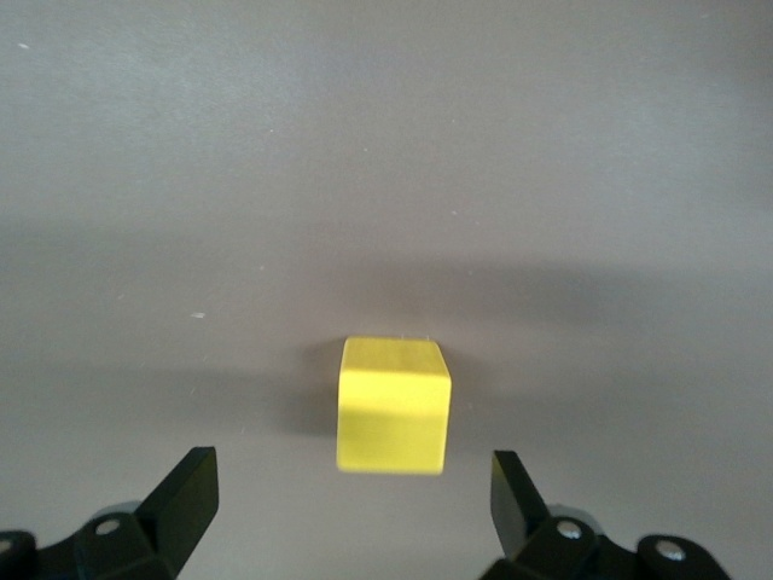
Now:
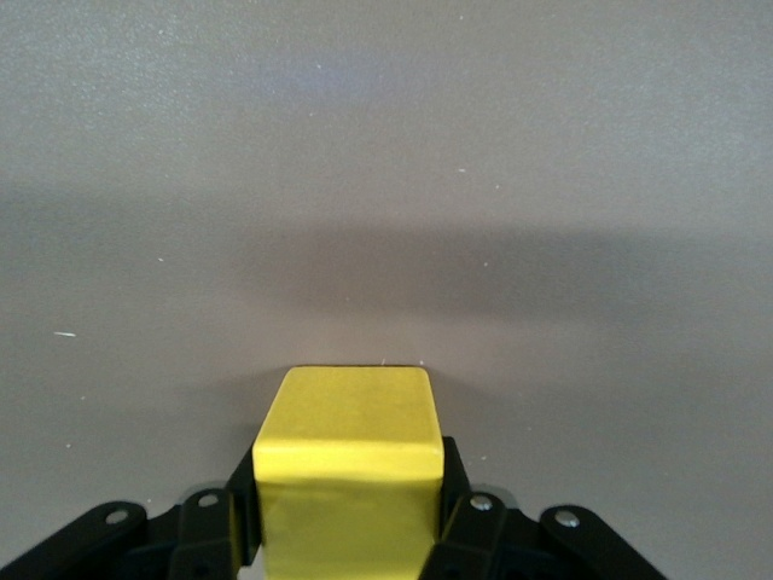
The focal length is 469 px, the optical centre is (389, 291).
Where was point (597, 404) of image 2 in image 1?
[549, 368]
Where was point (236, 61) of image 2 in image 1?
[314, 144]
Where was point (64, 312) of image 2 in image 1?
[198, 301]
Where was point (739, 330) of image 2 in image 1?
[646, 317]
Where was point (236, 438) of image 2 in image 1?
[303, 387]
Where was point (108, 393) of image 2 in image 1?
[221, 355]
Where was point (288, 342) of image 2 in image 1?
[341, 322]
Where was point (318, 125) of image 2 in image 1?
[364, 183]
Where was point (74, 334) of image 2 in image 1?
[202, 315]
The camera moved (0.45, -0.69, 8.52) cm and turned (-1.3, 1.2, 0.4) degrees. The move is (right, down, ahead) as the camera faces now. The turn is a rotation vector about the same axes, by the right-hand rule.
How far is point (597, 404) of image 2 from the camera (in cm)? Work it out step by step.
In image 1: (549, 368)
Lens distortion: small
With the camera's turn undone = (549, 368) rotated by (1.3, -1.2, -0.4) degrees = (538, 356)
Disparity in x = 538 − 597 = -59 px
Pixels from centre = 538 − 389 = 149 px
Depth = (focal length × move right − pixels from centre × move ahead) / disparity = (469 × 0.45 − 149 × 8.52) / (-59) = (211.05 − 1269.48) / (-59) = -1058.43 / (-59) = 17.9 cm
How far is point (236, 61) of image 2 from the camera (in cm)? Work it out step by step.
In image 1: (314, 144)
Lens distortion: small
With the camera's turn undone = (314, 144) rotated by (1.3, -1.2, -0.4) degrees = (302, 132)
Disparity in y = 132 − 61 = 71 px
Pixels from centre = 132 − 291 = -159 px
Depth = (focal length × move down − pixels from centre × move ahead) / disparity = (469 × (-0.69) − (-159) × 8.52) / 71 = (-323.61 − (-1354.68)) / 71 = 1031.07 / 71 = 14.5 cm
